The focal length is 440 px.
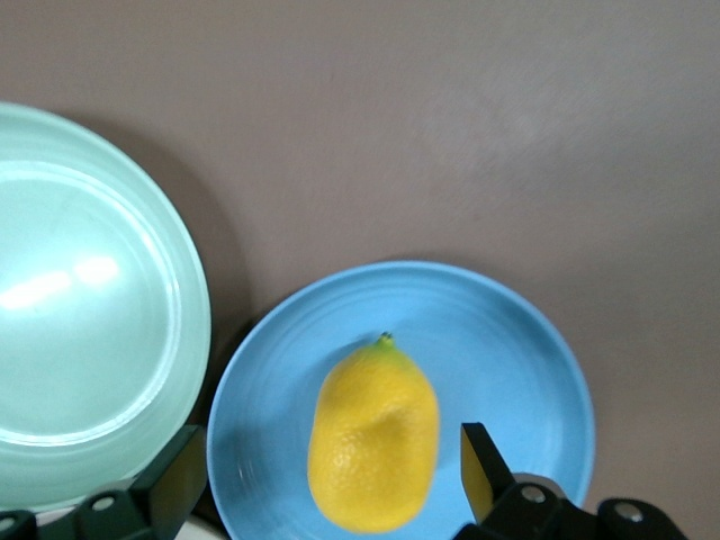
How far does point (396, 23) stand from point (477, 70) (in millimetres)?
47

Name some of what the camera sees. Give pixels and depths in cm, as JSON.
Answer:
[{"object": "yellow lemon", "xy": [374, 433], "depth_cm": 18.3}, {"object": "mint plate", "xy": [79, 304], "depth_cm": 21.6}, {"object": "blue plate", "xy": [529, 371], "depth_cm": 22.6}]

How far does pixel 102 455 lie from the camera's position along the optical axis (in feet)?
0.715

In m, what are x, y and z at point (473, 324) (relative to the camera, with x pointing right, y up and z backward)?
(0.057, -0.027, -0.224)

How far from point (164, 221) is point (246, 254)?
0.044m

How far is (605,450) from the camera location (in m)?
0.248

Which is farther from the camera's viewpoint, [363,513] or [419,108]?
[419,108]

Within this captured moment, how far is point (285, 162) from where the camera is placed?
223 mm

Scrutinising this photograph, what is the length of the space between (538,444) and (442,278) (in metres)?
0.106

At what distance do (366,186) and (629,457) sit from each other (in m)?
0.216

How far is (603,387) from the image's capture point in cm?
24.3

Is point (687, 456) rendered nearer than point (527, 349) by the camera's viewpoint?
No

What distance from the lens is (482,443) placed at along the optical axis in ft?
0.434

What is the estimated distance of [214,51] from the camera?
21.6 cm

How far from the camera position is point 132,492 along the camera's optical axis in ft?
0.364

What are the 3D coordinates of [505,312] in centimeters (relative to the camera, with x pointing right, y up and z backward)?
(7.2, -2.0, -21.8)

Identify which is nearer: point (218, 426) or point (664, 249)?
point (218, 426)

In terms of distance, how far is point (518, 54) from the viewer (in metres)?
0.220
